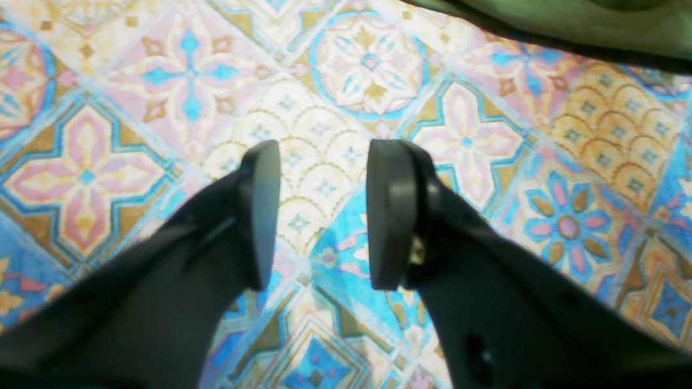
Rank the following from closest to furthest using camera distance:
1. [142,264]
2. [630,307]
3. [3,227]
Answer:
[142,264] → [3,227] → [630,307]

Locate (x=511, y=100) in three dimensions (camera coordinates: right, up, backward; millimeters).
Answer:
(121, 69, -259)

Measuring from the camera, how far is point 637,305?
0.794 feet

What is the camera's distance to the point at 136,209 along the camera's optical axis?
203 millimetres

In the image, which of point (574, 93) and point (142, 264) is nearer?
point (142, 264)

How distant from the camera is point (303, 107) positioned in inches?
9.15

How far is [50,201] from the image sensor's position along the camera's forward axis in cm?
19.7

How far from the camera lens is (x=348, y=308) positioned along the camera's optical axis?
21.2 cm

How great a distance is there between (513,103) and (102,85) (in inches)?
11.01

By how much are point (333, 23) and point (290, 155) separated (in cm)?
10.5

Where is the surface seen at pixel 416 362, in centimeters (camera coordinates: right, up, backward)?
(4.1, -9.9, -21.2)

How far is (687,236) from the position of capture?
0.26 meters

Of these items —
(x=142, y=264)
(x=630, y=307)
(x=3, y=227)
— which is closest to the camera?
(x=142, y=264)

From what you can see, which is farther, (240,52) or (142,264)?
(240,52)

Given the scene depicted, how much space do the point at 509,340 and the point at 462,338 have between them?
0.058 feet

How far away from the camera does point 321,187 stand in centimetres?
22.3

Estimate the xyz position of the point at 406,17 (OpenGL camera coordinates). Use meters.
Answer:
(0.045, 0.132, -0.260)

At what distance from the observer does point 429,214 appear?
8.6 cm

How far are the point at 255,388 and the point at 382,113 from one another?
0.18 m

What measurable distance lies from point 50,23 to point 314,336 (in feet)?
0.85

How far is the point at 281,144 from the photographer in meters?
0.23

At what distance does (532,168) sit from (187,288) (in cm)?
24.4

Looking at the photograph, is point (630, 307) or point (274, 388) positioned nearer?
point (274, 388)
